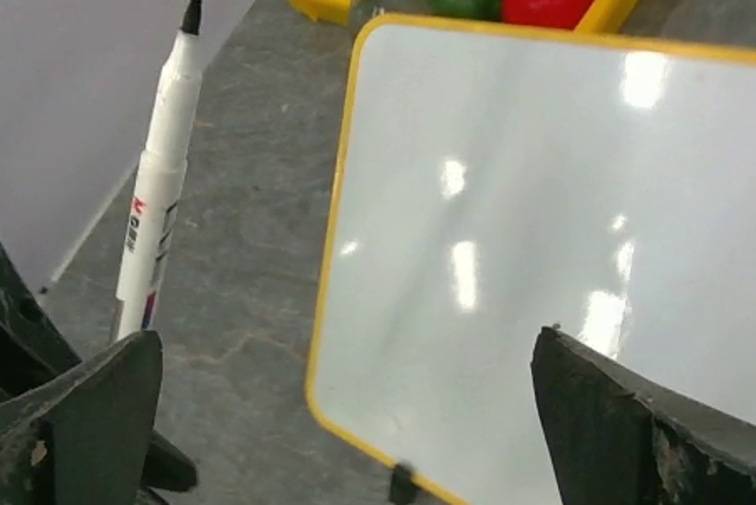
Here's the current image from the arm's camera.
Q1. Along the gripper's forward direction, how far do the fingertips have left to the whiteboard at x=626, y=200? Round it.
A1. Around 14 cm forward.

Q2. Estimate how far the marker at x=156, y=192 sits to the left or right of the gripper tips. Round it.
A2. Roughly 4 cm to the left.

Q3. How far sideways must you move the gripper to be aligned with the whiteboard at x=626, y=200? Round it.
A3. From here, 13 cm to the right.

